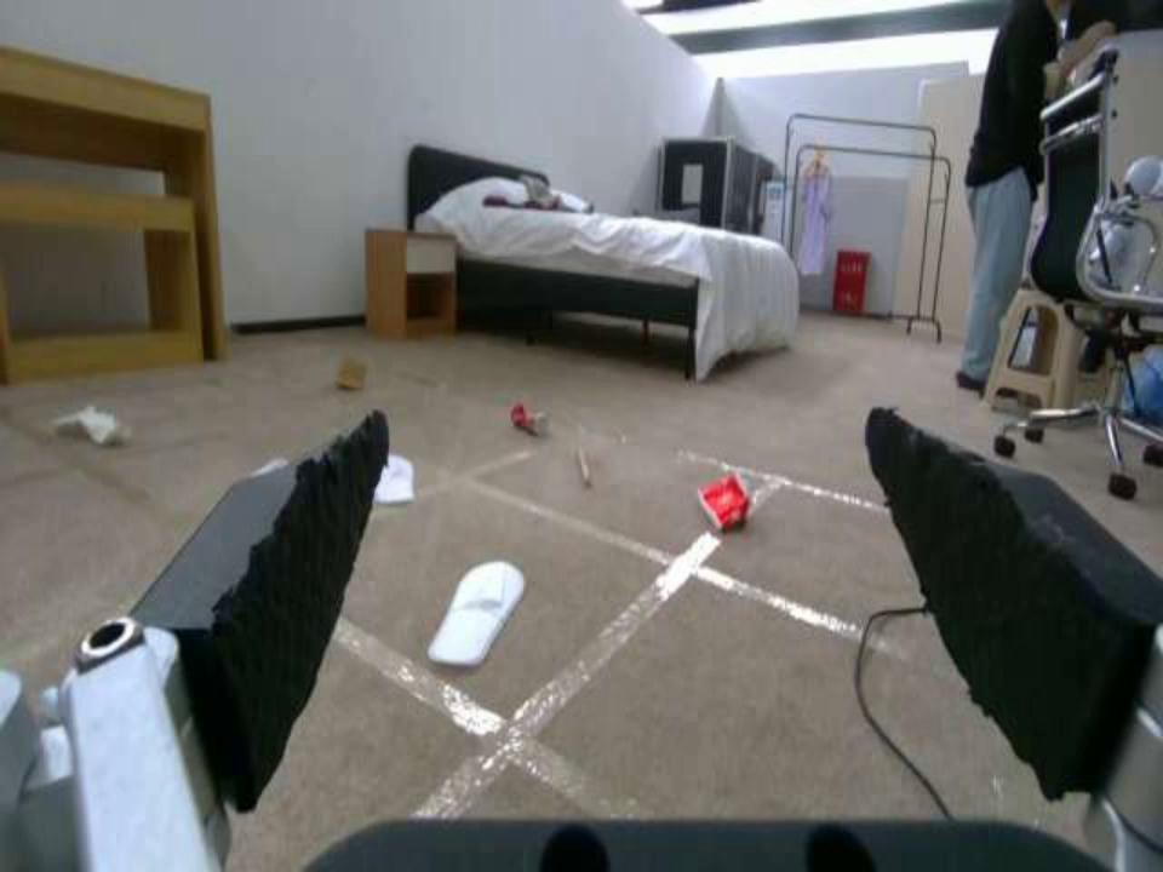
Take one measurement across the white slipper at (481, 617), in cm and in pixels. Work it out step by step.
Real size: about 9.4 cm
Edges: (452, 603), (502, 628)
Apparent size = sqrt((502 - 452)^2 + (628 - 603)^2) = 56 px
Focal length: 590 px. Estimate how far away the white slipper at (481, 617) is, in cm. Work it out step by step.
Distance = focal length * real size / apparent size = 590 * 9.4 / 56 = 99.0 cm
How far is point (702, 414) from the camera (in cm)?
224.7
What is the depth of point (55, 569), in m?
0.987
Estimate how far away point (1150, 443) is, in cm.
202.2
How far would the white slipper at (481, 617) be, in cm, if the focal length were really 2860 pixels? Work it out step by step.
Distance = focal length * real size / apparent size = 2860 * 9.4 / 56 = 480.1 cm
